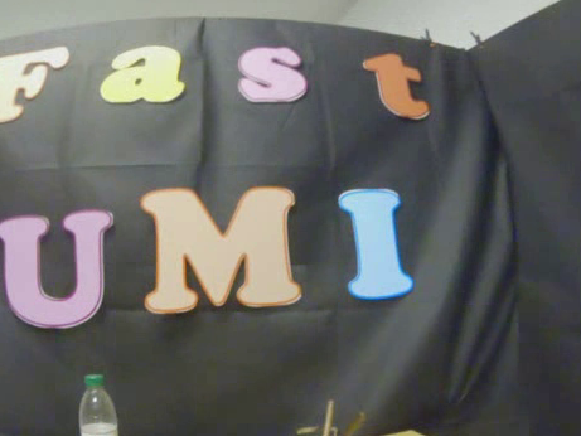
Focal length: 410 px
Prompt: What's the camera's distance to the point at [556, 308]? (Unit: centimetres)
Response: I'd estimate 97.1 centimetres.

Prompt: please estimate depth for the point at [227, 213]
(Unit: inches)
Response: Roughly 39.3 inches.

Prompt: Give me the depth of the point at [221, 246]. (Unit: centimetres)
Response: The camera is 96.6 centimetres from the point at [221, 246].

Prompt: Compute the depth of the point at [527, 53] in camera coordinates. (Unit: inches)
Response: The camera is 46.5 inches from the point at [527, 53].

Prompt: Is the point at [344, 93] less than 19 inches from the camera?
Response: No

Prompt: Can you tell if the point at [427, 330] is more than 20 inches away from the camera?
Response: Yes

